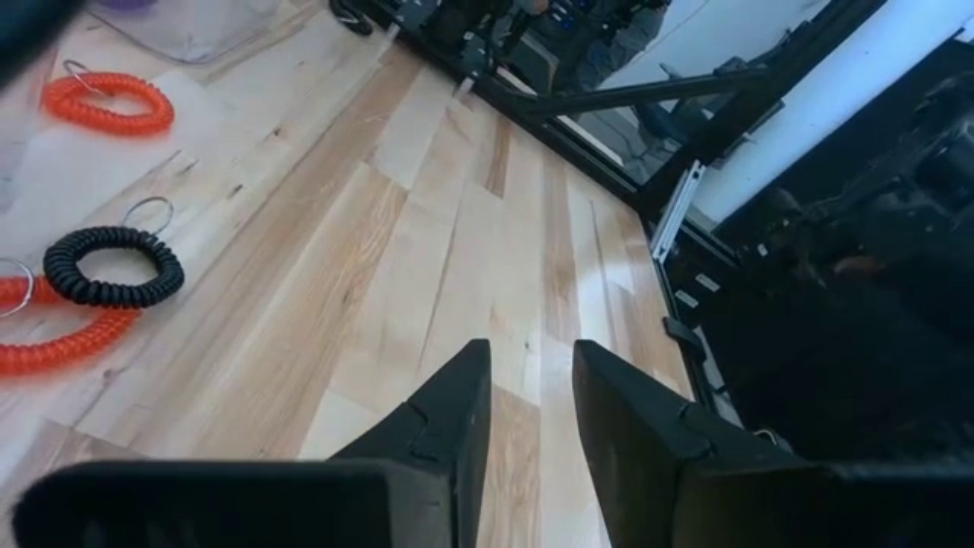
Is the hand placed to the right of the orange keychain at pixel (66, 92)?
Yes.
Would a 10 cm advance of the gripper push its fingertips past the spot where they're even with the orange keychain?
No.
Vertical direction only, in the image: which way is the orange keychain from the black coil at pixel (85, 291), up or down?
Up.
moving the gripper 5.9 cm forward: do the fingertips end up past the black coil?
No.
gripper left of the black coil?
No.
